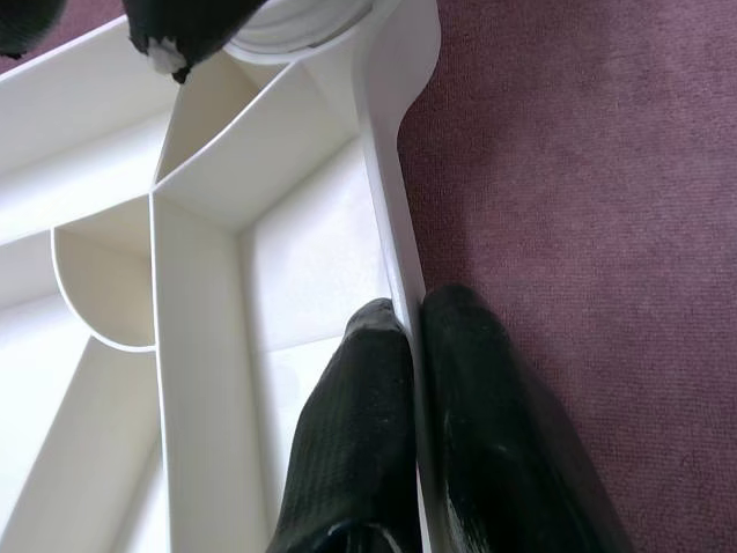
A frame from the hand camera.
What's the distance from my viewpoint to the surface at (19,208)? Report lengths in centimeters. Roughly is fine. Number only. 22
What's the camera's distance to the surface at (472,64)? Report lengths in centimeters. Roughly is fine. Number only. 15
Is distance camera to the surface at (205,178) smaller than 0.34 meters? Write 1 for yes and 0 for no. 1
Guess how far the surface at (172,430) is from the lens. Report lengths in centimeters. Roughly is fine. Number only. 12
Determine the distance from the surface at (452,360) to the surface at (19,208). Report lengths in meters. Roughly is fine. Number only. 0.24
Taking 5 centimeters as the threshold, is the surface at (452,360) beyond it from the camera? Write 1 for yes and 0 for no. 1
